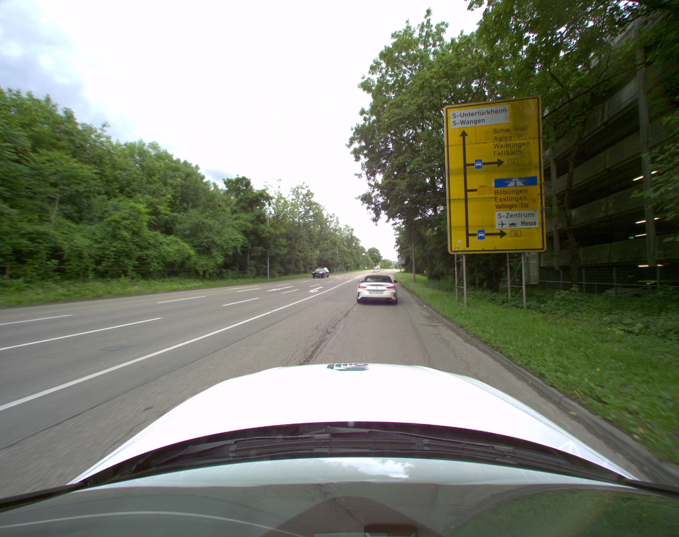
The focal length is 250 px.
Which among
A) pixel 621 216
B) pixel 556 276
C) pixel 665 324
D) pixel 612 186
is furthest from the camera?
pixel 556 276

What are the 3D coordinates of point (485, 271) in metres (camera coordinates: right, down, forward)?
(7.36, 0.24, 13.23)

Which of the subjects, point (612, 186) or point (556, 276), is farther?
point (556, 276)

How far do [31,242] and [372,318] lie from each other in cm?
1568

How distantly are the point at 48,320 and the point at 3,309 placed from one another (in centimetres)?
401

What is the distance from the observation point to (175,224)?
20.6m

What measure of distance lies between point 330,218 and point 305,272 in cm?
1873

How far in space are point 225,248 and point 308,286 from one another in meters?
8.19

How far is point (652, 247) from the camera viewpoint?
42.4 feet

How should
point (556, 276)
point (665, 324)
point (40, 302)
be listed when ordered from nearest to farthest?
point (665, 324), point (40, 302), point (556, 276)

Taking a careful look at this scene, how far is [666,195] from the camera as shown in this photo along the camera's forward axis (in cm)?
459

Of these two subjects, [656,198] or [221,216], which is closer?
[656,198]

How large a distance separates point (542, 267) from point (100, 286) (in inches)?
1247

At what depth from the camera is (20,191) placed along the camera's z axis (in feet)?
38.6

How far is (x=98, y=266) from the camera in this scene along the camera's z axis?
47.7 feet

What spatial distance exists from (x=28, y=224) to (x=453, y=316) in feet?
61.7

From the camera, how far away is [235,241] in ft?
76.9

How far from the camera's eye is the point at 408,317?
809cm

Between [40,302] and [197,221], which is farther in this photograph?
[197,221]

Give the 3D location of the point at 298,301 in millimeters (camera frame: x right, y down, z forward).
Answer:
(-2264, 1655, 12475)

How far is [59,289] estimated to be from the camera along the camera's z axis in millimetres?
11748

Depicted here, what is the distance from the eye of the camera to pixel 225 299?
1302 centimetres

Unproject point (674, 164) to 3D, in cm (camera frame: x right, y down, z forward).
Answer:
(616, -189, 474)
